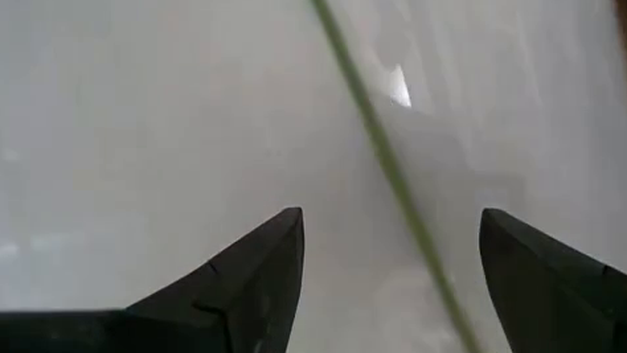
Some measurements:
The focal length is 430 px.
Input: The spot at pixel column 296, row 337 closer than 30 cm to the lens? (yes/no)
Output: yes
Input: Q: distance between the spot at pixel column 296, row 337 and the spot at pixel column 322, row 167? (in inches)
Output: Close to 2.5 in.
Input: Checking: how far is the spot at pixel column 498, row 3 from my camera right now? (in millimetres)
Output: 145 mm, roughly.
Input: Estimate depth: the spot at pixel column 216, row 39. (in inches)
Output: About 6.2 in.
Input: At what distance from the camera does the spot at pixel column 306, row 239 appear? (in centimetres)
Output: Around 15.8 cm.
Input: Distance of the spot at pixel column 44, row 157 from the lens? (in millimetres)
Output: Estimated at 168 mm.
